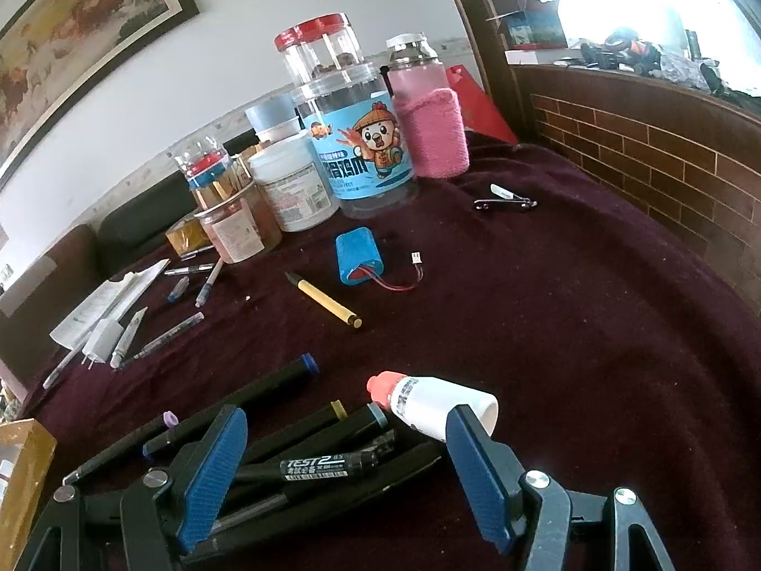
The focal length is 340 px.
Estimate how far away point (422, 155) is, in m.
0.354
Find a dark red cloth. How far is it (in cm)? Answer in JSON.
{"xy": [626, 368], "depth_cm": 13.3}
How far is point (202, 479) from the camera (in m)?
0.078
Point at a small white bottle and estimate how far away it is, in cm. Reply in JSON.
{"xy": [421, 403], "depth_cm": 14.8}
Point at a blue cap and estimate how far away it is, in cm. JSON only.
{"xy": [277, 108], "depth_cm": 41.5}
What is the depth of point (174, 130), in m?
1.338
